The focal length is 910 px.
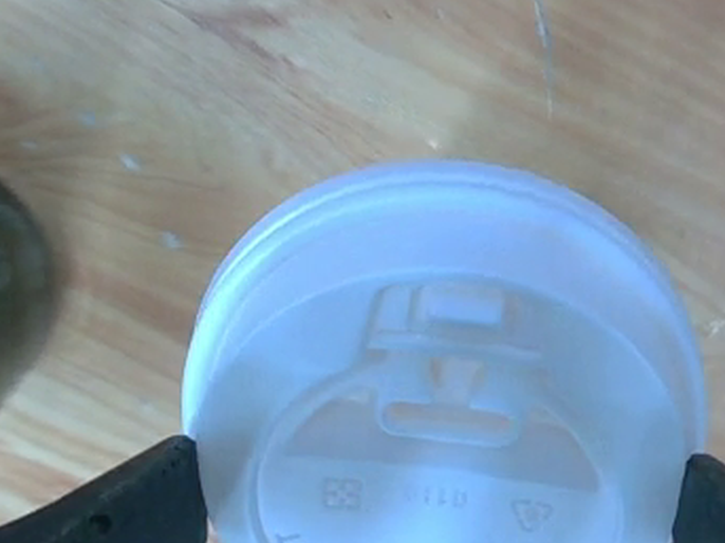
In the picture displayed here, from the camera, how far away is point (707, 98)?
0.704 ft

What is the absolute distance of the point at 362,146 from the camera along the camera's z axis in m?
0.228

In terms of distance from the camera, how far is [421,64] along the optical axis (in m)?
0.221

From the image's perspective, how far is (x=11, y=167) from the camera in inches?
9.45

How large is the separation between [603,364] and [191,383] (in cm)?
6.1

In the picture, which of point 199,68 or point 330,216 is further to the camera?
point 199,68

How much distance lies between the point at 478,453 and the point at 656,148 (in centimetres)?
11.7

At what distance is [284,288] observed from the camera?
12.9 centimetres

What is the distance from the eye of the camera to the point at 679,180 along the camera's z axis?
8.67 inches

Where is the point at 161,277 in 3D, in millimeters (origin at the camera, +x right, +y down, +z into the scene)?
(-51, 2, 243)

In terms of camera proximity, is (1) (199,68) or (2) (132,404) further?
(2) (132,404)

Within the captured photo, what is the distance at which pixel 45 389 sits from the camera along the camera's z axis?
0.837 ft

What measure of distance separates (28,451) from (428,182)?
0.577 feet

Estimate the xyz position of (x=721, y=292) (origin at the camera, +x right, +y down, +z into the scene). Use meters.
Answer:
(0.093, 0.005, 0.226)

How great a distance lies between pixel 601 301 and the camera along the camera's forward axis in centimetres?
12.5

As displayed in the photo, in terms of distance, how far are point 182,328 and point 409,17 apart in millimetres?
98

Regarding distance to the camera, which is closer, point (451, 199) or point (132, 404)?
point (451, 199)

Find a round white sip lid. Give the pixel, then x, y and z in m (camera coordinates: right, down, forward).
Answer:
(434, 527), at (0.011, 0.039, 0.137)
